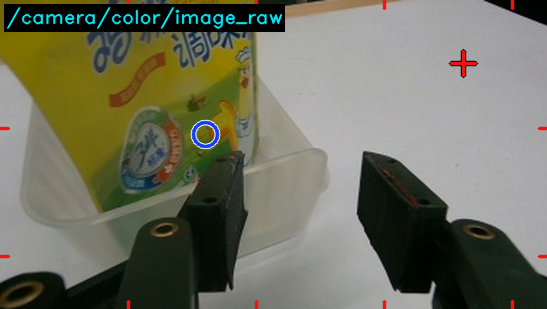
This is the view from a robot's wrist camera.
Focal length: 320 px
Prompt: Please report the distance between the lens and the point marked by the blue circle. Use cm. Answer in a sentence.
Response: The image puts the point marked by the blue circle at a depth of 17.1 cm.

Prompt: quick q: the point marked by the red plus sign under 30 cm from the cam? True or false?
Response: false

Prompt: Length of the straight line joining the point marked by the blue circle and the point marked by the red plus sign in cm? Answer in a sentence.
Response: In the real scene, the point marked by the blue circle and the point marked by the red plus sign are separated by 38.2 cm, point to point.

